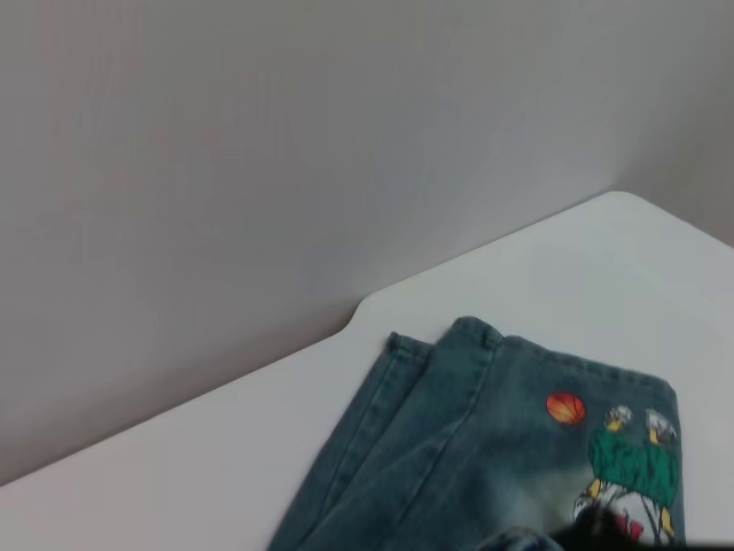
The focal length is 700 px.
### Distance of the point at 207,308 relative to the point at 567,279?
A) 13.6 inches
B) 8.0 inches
A) 13.6 inches

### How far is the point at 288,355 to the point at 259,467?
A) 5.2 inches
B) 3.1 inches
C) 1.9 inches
A) 5.2 inches

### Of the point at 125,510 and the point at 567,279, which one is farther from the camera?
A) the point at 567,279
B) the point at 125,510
A) the point at 567,279

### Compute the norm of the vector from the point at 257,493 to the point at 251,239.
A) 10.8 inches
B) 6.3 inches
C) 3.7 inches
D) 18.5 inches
B) 6.3 inches

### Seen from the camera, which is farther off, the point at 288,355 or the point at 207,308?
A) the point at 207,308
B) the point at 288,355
B) the point at 288,355

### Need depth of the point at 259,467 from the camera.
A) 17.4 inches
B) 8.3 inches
A) 17.4 inches

